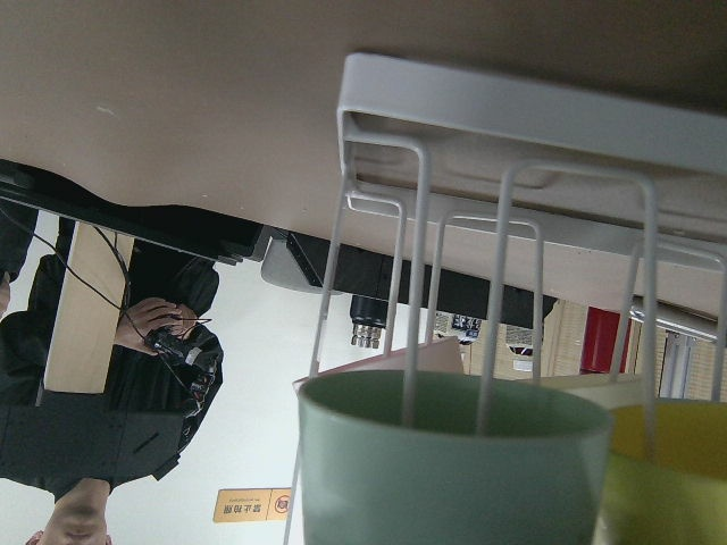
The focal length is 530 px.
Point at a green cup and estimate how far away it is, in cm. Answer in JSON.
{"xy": [382, 483], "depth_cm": 10.0}
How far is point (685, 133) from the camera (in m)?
0.128
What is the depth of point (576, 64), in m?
0.120
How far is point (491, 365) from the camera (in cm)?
14.6
